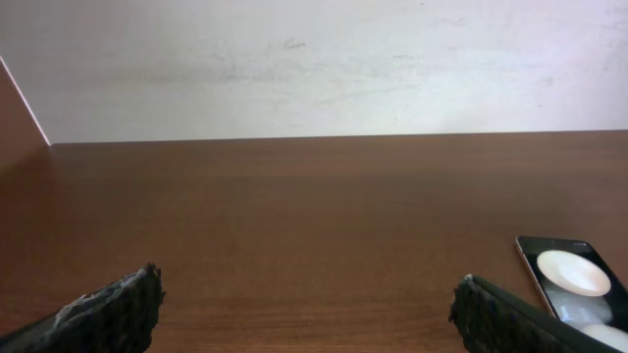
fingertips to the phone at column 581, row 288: right 24.3 centimetres, down 14.5 centimetres, forward 14.2 centimetres
